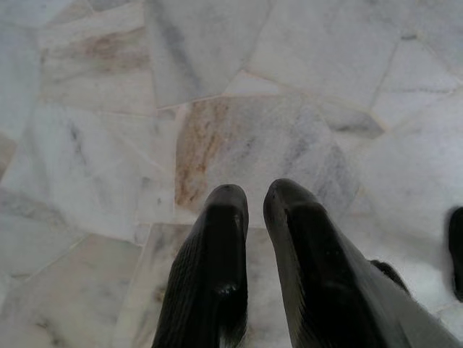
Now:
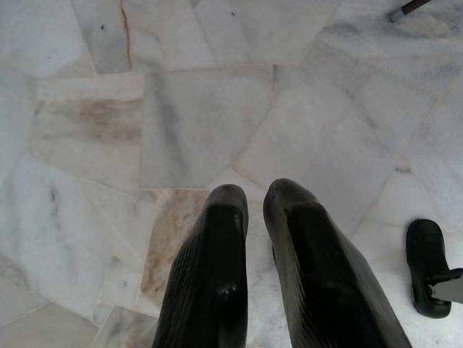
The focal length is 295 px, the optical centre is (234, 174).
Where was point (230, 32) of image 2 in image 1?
out of view
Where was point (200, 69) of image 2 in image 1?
out of view
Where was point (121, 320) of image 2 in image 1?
[162, 235]
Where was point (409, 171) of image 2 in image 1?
[415, 38]
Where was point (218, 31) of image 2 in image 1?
out of view
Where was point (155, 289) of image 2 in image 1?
[190, 198]
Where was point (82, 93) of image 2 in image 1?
[84, 34]
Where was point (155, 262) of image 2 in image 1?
[184, 173]
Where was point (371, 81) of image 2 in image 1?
out of view
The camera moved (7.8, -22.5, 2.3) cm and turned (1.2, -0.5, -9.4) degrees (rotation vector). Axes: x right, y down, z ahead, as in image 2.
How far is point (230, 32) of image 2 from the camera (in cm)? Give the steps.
Same point in image 1: out of view, so can't triangulate
Depth: about 78.8 cm
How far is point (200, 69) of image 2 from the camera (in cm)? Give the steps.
Same point in image 1: out of view, so can't triangulate
Depth: about 78.6 cm
